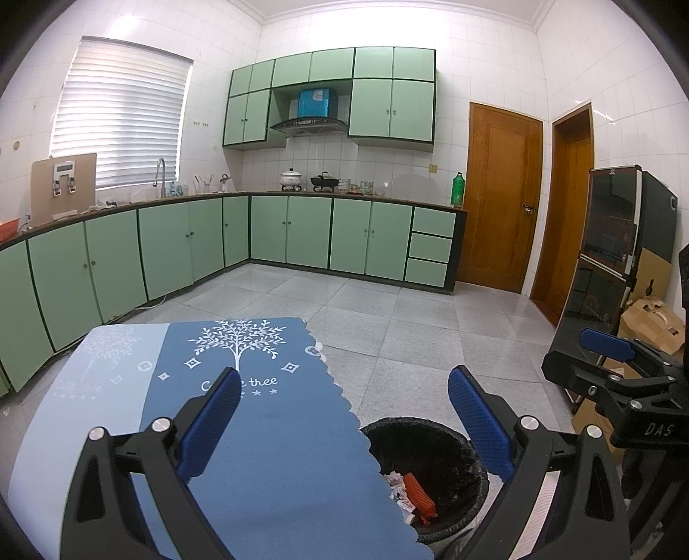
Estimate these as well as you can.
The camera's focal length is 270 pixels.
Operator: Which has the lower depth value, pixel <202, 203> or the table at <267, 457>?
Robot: the table at <267, 457>
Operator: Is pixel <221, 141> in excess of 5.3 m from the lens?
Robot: no
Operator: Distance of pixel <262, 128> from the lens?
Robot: approx. 2.29 m
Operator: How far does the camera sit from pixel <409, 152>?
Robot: approx. 2.37 m
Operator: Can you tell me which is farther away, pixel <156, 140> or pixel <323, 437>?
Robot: pixel <156, 140>
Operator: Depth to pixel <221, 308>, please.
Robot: approx. 1.72 m
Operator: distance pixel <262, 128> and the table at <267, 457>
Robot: approx. 2.90 m
